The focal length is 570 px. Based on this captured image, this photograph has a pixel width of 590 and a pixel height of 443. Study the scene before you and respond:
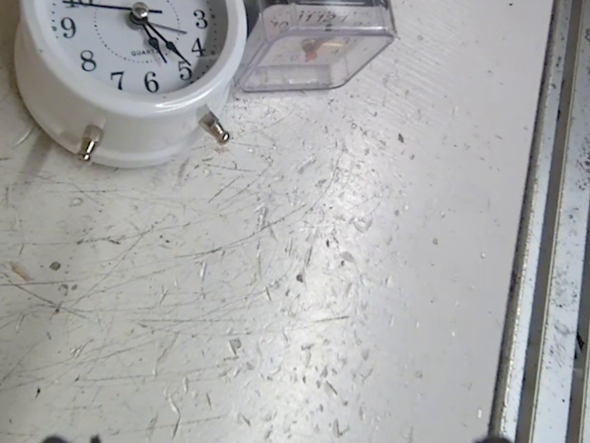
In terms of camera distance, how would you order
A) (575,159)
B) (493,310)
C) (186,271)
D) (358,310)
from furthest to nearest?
(575,159) > (493,310) > (358,310) > (186,271)

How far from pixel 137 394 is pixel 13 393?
43 mm

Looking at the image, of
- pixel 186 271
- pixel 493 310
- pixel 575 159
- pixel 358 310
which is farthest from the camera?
pixel 575 159

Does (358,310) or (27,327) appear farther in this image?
(358,310)

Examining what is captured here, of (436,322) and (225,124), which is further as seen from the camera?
(436,322)

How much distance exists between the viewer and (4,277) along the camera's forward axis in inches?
8.14

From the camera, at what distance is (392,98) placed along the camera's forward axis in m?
0.286

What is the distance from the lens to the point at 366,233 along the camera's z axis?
26.8cm

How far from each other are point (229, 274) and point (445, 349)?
0.109m

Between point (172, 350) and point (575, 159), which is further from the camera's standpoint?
point (575, 159)

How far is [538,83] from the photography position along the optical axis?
1.075ft

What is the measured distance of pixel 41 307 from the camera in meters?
0.210

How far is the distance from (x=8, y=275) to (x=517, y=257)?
23.9 cm

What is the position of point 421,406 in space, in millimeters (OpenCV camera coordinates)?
(56, 75, 266)

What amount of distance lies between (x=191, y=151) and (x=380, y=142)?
9.5cm

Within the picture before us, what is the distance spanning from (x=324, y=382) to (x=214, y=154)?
101 mm

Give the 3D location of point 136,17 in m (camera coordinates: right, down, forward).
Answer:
(-0.057, -0.069, 0.196)

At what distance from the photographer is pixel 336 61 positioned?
0.239m

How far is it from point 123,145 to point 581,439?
0.252 metres

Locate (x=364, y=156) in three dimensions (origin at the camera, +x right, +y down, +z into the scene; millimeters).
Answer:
(33, -30, 274)

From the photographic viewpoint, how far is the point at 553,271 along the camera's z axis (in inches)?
12.03

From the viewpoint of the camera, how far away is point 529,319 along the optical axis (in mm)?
294

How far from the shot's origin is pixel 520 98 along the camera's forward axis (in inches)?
12.60
